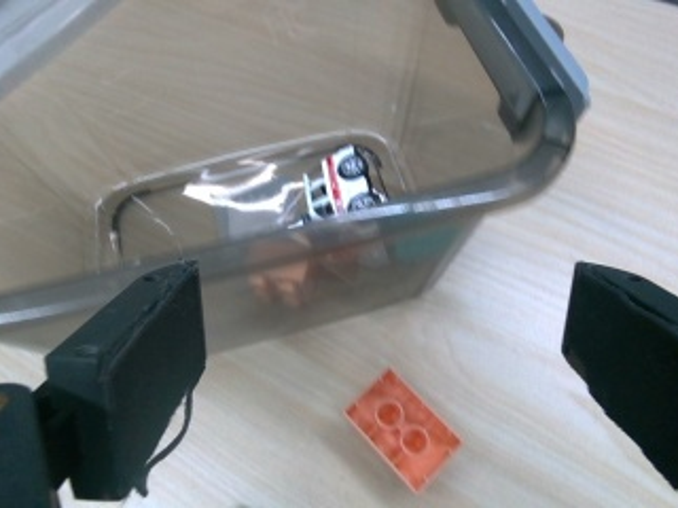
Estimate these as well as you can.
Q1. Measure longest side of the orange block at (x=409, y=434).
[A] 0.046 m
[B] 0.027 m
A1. A

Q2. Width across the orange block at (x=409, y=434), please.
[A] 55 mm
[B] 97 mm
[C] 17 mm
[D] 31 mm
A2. D

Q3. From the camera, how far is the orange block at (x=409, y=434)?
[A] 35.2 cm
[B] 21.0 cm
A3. B

